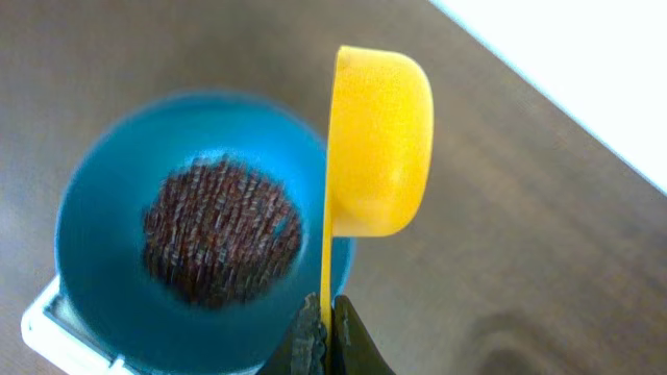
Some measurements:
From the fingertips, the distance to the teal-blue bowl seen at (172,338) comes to 165 millimetres.
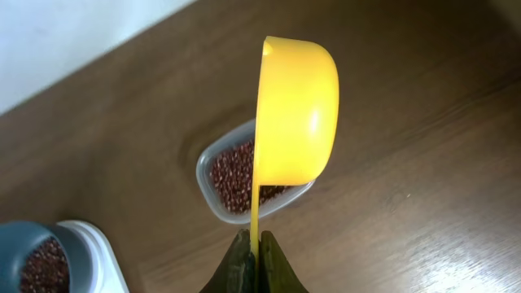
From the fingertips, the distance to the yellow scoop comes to 54 millimetres.
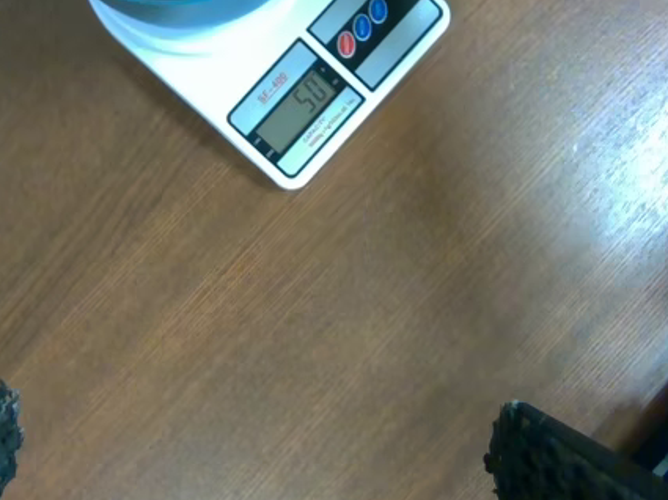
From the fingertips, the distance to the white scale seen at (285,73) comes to 255 millimetres.
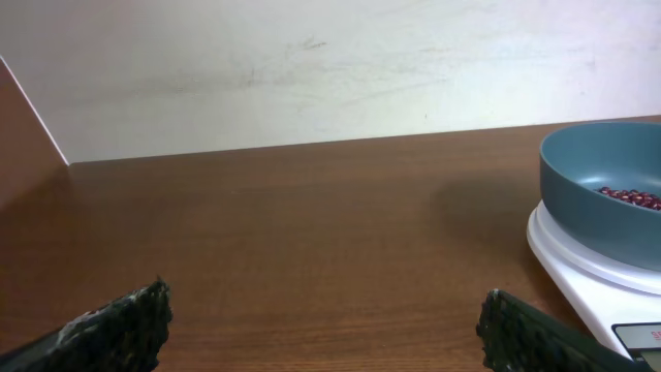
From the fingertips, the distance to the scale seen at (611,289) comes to 277 millimetres.
